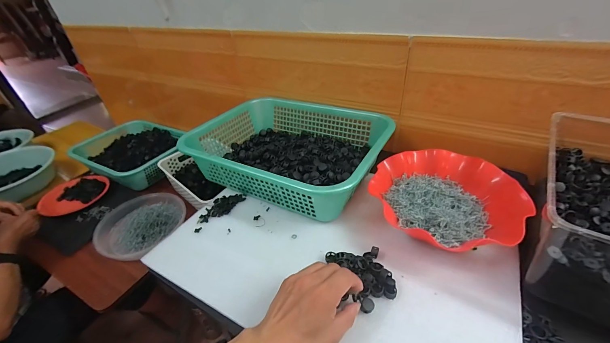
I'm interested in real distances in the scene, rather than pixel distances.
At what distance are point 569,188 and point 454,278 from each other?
0.251 m

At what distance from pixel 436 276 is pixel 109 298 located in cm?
71.0

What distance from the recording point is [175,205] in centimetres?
88.0

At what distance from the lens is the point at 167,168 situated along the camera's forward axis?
0.929m

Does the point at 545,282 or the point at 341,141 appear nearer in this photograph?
the point at 545,282

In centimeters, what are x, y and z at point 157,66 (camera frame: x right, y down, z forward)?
(-70.7, -50.4, 132.7)

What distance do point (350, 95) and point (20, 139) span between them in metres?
1.518

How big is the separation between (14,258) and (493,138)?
3.838 feet

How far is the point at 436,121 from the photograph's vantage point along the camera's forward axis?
61.1cm

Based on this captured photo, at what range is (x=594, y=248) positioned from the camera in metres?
0.365

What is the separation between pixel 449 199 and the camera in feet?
1.587

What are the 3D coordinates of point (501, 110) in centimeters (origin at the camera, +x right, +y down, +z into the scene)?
(38.1, -11.9, 53.9)

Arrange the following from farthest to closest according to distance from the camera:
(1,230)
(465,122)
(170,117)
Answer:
(170,117) > (1,230) > (465,122)

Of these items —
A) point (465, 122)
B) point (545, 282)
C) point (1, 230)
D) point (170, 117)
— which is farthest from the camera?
point (170, 117)

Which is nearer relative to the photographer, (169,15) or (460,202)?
(460,202)

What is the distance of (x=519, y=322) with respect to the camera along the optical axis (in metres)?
0.336

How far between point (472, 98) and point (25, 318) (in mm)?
1200

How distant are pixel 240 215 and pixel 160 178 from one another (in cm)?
58.7

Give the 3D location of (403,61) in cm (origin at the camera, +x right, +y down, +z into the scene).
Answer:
(19.9, -22.1, 56.0)

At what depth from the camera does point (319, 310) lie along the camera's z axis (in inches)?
11.46

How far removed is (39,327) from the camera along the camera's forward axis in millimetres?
735

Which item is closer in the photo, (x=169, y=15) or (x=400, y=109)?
(x=400, y=109)

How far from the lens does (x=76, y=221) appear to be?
842 millimetres
